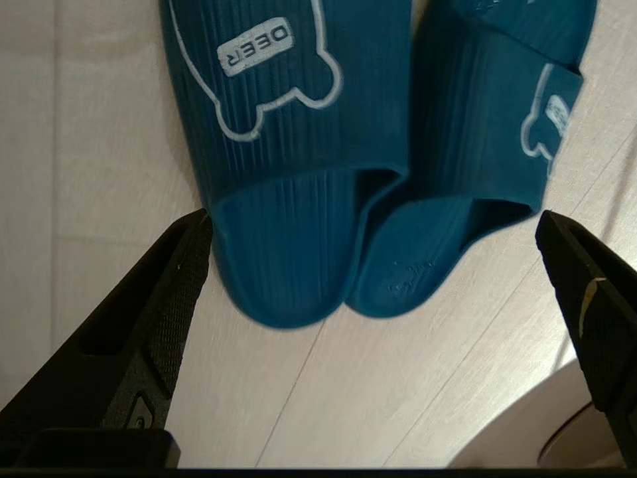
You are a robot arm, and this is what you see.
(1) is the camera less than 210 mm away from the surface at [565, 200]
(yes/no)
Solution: No
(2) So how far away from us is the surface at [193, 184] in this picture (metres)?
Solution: 0.228
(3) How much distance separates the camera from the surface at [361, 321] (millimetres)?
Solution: 337
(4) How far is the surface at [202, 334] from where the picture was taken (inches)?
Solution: 11.7
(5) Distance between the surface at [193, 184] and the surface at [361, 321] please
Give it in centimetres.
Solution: 17.5
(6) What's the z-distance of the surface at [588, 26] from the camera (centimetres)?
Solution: 22.5
